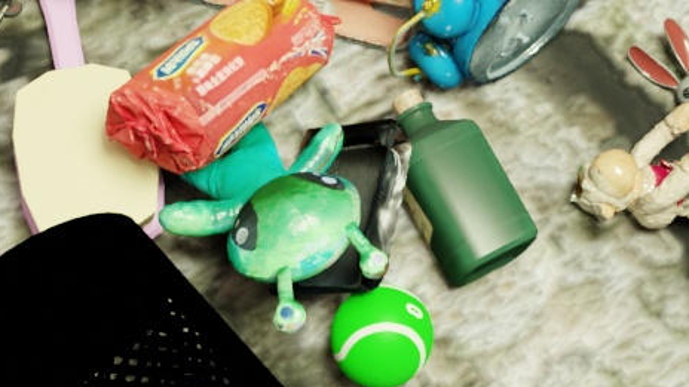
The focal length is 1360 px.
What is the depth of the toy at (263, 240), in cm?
85.7
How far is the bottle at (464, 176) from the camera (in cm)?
91.8
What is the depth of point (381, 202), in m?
0.87
